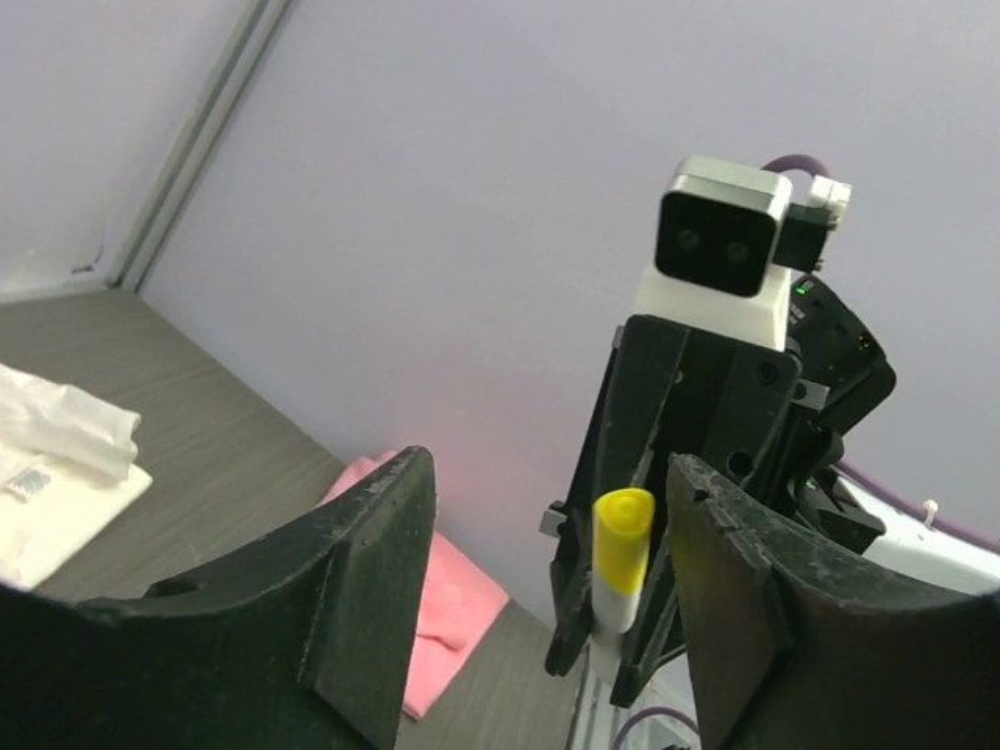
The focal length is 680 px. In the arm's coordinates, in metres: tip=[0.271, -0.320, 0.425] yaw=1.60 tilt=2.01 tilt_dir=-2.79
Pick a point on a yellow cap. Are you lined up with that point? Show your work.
Yellow cap: pixel (624, 539)
Where the gripper would land if lowered straight down: below the image
Error right in the image ~ 0.020 m
Error up in the image ~ -0.014 m (measured in the arm's xy plane; from this camera angle, the point appears above the landing spot)
Image right, in the arm's axes = (cos(yaw), sin(yaw)) = (cos(1.60), sin(1.60)) = (-0.029, 1.000)
Image up, in the arm's axes = (-sin(yaw), cos(yaw)) = (-1.000, -0.029)
Move = error right * image right + error up * image up = 0.020 * (-0.029, 1.000) + (-0.014) * (-1.000, -0.029) = (0.013, 0.020) m
New position = tip + move = (0.271, -0.320) + (0.013, 0.020) = (0.284, -0.300) m
Length of the move = sqrt(0.013**2 + 0.020**2) = 0.024 m
Lined up (within 0.02 m)? 0.024 >= 0.02, so no
